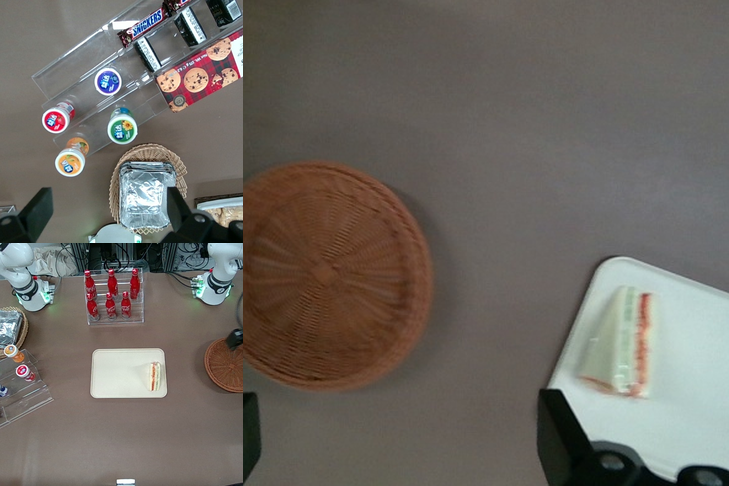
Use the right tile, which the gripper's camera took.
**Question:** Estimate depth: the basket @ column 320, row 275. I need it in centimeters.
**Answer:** 62.7 centimeters

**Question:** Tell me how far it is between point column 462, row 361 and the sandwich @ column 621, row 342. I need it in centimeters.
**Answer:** 21.1 centimeters

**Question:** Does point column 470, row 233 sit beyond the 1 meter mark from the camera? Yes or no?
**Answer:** no

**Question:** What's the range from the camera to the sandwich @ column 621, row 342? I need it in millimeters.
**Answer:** 594 millimeters

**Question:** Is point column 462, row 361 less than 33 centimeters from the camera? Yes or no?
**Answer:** no

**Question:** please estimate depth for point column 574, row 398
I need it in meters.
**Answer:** 0.660 meters

